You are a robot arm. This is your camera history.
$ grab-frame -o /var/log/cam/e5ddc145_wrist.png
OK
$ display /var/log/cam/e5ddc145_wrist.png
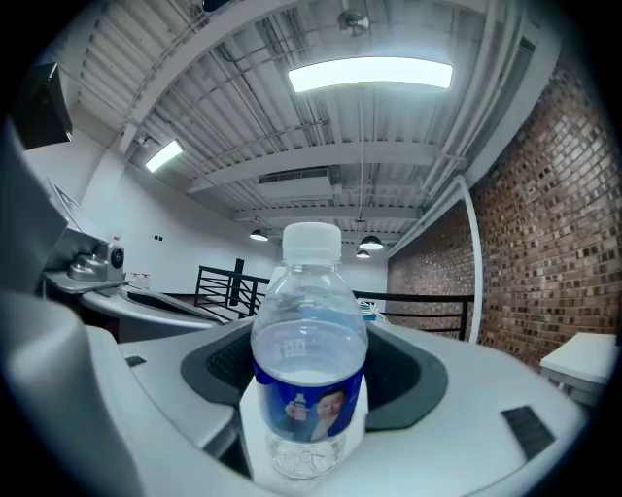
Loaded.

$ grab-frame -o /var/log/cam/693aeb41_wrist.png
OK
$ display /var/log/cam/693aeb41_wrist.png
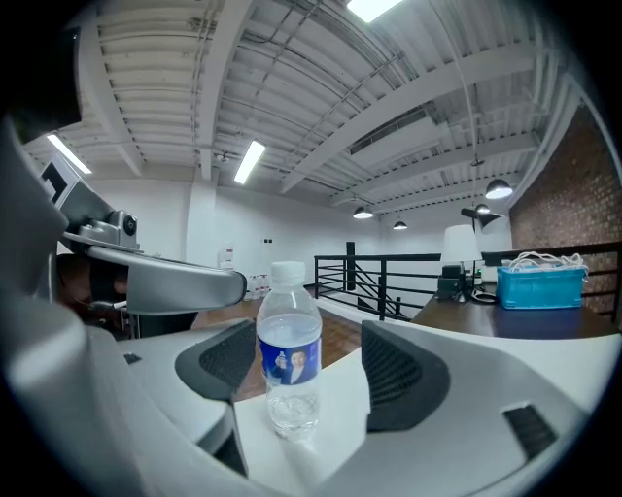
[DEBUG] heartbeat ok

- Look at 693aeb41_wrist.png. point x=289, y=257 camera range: 11.8 feet
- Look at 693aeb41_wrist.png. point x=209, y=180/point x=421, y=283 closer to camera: point x=209, y=180
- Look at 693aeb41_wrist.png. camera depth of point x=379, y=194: 12.9 feet
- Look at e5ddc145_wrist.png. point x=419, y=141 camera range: 4.6 feet
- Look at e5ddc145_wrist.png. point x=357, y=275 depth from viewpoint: 16.1 feet
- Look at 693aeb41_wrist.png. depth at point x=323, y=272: 12.1 feet
